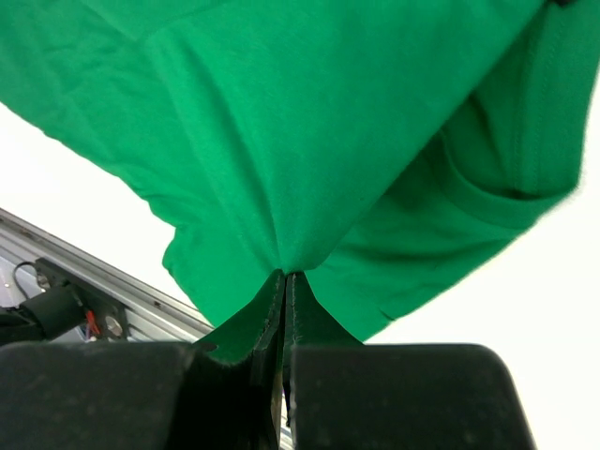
1. How far into the scene is point (562, 161), counting from the camera (millimeters)? Leave out the unit.
167
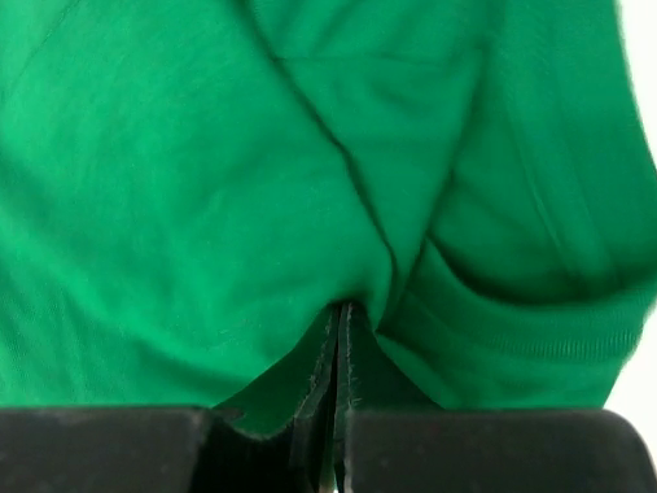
2. How far into the scene is point (236, 334), counting from the camera (millimeters)? Leave out the unit.
160
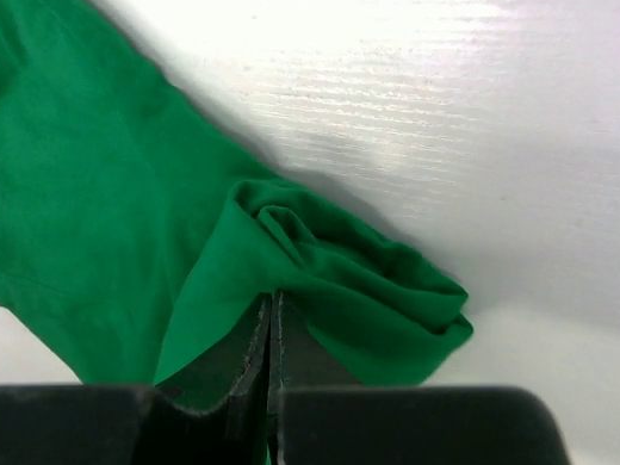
3. How far into the scene is point (279, 280), counting from the camera (millimeters)? Leave out the unit.
149
